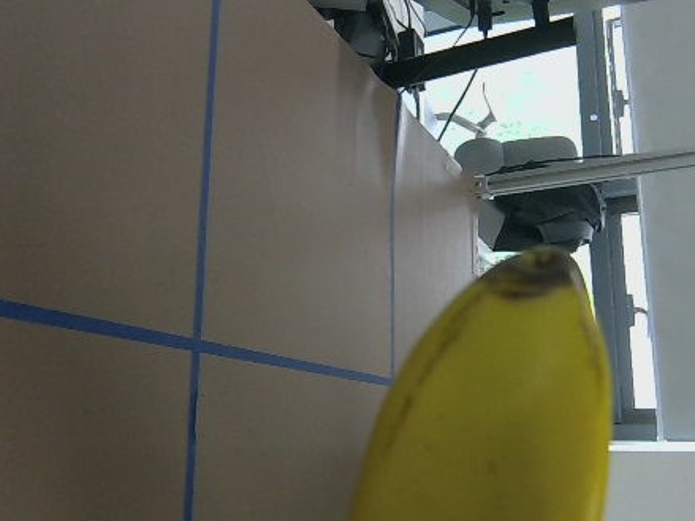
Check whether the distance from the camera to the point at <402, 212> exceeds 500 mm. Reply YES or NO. YES
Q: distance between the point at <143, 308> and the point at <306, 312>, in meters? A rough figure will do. The distance is about 0.24 m.
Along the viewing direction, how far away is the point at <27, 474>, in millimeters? Depth: 431 mm.
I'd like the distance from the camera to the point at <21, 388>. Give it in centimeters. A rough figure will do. 43 cm or so.
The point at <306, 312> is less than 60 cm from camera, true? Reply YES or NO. NO
